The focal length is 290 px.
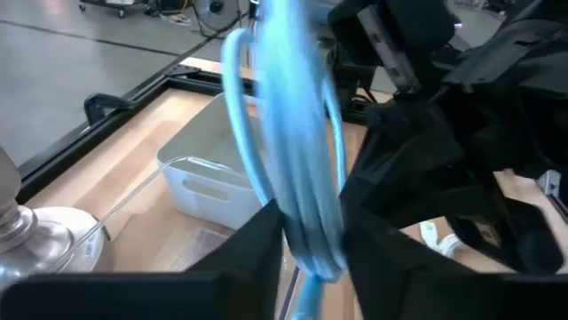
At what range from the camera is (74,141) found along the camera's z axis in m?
0.430

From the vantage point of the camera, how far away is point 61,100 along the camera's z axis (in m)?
2.182

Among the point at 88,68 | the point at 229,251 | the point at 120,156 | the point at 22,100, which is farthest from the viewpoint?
the point at 88,68

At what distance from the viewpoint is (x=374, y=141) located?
16.8cm

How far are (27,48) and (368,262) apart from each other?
3.939m

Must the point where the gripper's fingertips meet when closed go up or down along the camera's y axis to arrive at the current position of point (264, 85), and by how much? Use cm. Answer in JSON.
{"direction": "up", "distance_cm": 4.1}

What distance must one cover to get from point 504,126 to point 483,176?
27 mm

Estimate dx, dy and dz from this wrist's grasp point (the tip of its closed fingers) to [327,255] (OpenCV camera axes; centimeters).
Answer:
(0.3, 1.2, -1.4)

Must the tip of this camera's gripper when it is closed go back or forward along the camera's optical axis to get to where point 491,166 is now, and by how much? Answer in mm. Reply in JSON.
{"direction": "forward", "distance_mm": 37}

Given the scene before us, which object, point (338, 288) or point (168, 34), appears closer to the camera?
point (338, 288)

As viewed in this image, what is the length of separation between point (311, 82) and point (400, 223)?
0.105 meters

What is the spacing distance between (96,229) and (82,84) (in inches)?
107.43

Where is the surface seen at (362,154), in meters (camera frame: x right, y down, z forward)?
(0.045, -0.005, 0.170)

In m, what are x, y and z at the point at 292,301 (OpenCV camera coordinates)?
(0.006, 0.145, 0.300)

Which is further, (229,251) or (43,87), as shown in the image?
(43,87)

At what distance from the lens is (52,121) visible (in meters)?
1.973

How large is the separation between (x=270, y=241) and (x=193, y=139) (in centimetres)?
35.6

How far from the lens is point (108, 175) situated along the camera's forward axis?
0.405m

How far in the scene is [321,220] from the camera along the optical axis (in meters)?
0.091

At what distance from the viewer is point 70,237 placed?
0.281 meters

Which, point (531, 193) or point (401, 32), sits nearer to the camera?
point (401, 32)

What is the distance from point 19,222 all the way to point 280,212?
26.3 centimetres

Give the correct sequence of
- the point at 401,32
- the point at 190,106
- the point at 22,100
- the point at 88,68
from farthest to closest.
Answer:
1. the point at 88,68
2. the point at 22,100
3. the point at 190,106
4. the point at 401,32

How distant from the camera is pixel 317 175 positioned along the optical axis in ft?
0.281

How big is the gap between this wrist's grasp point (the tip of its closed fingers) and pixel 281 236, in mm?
21

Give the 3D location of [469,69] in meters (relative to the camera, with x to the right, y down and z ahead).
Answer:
(0.096, -0.049, 0.149)

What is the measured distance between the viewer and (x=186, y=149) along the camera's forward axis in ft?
1.279
